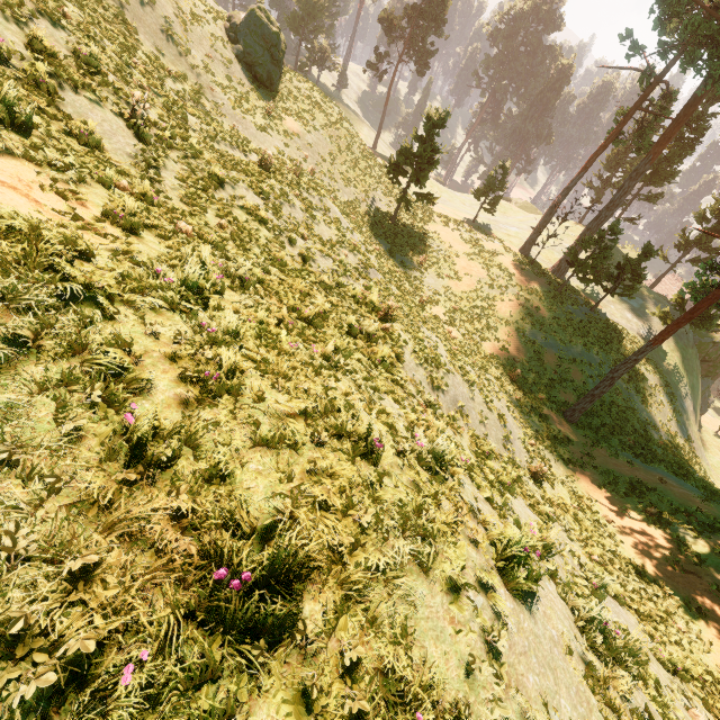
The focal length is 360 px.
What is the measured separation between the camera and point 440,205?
4109 cm

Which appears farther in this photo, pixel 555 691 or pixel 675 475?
pixel 675 475

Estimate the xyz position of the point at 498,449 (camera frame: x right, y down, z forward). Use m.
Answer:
(5.12, 3.30, 13.27)

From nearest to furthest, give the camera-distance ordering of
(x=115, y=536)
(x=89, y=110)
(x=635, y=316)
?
(x=115, y=536) → (x=89, y=110) → (x=635, y=316)

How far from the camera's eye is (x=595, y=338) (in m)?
27.5

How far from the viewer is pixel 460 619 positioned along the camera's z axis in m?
2.68

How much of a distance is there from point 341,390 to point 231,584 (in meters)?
3.03

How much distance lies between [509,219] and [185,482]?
6134 centimetres

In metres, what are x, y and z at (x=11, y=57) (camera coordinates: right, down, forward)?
(-6.79, -5.89, 7.02)

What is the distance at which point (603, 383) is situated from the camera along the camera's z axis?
19.8 m

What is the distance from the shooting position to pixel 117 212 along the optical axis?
538 cm

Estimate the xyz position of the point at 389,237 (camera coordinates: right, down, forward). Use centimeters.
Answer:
(239, -980, 2889)

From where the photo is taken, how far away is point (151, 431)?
2.46 metres

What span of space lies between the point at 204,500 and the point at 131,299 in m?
2.11

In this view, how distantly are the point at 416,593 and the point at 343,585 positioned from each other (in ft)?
2.16

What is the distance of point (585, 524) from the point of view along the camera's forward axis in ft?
45.3

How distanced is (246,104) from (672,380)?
39.5 m

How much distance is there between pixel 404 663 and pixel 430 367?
10229mm

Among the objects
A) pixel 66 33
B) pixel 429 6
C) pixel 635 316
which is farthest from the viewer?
pixel 429 6

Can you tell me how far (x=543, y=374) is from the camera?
936 inches

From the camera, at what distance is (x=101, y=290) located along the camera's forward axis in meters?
3.26

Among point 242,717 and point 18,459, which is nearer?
point 242,717

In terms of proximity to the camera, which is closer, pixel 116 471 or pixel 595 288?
pixel 116 471
